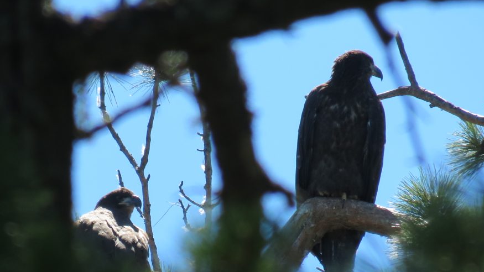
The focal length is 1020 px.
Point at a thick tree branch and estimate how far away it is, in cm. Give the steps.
Pixel: (322, 223)
Edge pixels: (266, 249), (388, 209)
Apparent size = √((388 - 266)² + (249 - 209)²) = 128 px
True size ≈ 40.5 cm
Depth = focal length · true size / apparent size = 1020 · 40.5 / 128 = 322.7 cm
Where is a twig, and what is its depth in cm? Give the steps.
Pixel: (134, 163)
Edge pixels: (102, 71), (160, 271)
Apparent size = √((160 - 102)² + (271 - 71)²) = 208 px
True size ≈ 69.2 cm
Depth = focal length · true size / apparent size = 1020 · 69.2 / 208 = 339.3 cm
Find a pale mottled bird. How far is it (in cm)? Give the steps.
Pixel: (114, 233)
Edge pixels: (100, 198), (131, 271)
Apparent size = √((131 - 100)² + (271 - 198)²) = 79 px
True size ≈ 29.3 cm
Depth = focal length · true size / apparent size = 1020 · 29.3 / 79 = 378.3 cm
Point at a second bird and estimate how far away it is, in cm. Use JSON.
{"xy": [341, 152], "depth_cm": 374.5}
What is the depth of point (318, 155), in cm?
377.8
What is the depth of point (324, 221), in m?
3.255
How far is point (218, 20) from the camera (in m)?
1.825
